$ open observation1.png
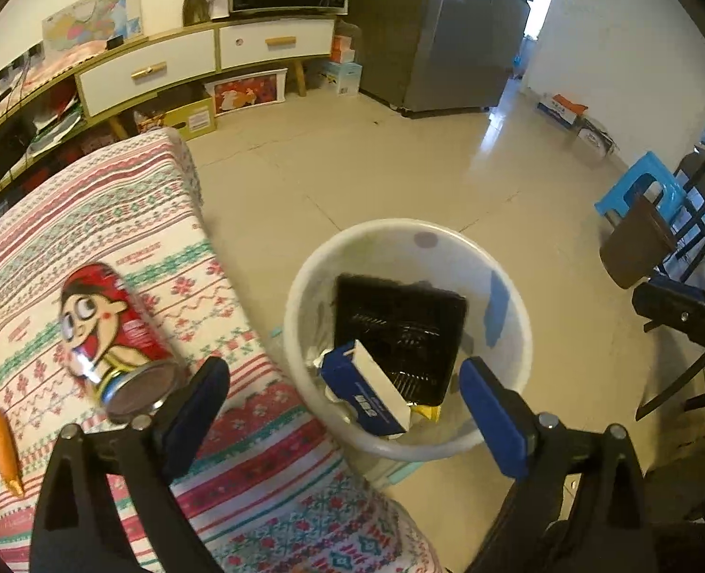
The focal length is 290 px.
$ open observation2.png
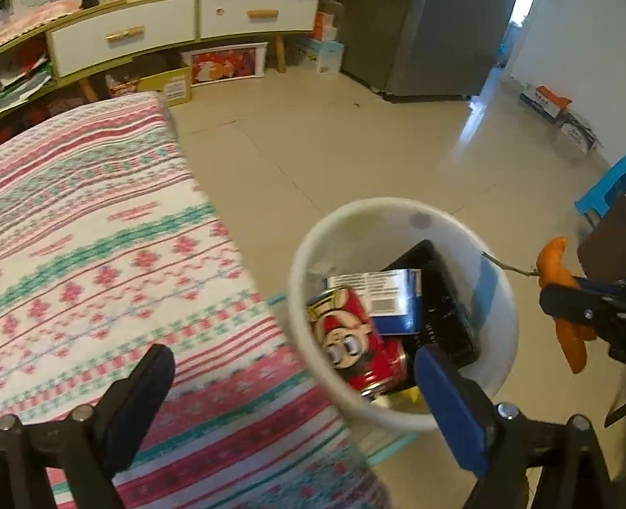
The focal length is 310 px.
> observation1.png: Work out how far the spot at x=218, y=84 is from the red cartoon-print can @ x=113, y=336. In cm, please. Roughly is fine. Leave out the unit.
109
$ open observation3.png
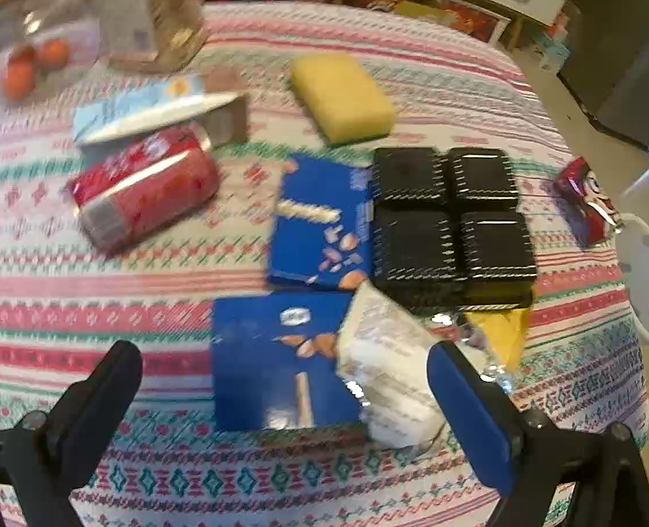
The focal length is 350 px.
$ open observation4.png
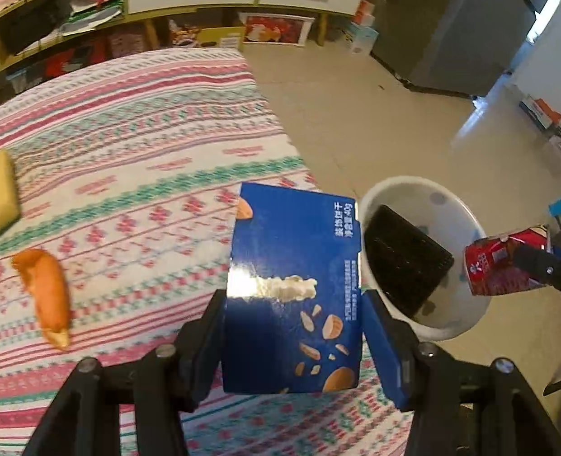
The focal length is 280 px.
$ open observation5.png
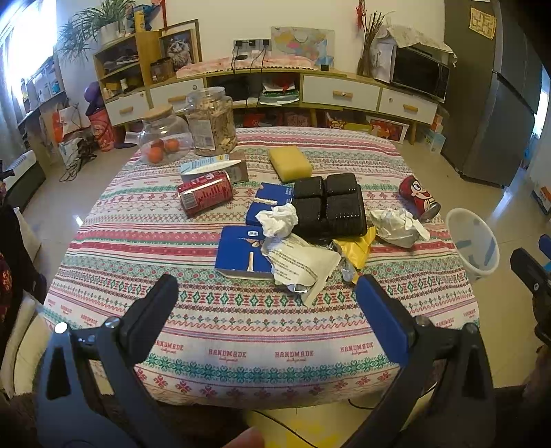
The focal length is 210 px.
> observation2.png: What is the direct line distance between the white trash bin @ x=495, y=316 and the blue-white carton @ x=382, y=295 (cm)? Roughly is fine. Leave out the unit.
10
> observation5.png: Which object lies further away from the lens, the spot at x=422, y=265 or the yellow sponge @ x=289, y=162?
yellow sponge @ x=289, y=162
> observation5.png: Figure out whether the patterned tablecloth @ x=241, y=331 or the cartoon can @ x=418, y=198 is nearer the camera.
patterned tablecloth
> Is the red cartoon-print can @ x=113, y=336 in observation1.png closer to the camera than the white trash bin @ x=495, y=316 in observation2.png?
Yes.
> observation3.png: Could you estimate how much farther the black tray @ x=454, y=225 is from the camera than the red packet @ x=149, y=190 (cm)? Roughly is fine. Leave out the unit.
3
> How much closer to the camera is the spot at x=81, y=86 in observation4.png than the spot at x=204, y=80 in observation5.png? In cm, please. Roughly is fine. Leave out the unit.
70
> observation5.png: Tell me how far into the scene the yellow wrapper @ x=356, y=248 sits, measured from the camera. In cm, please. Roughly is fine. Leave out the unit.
26
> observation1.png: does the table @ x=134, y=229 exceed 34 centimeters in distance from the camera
No.
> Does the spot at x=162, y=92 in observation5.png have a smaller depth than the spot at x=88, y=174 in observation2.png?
No.
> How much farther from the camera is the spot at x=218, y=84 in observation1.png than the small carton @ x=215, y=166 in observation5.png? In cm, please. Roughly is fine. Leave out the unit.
44
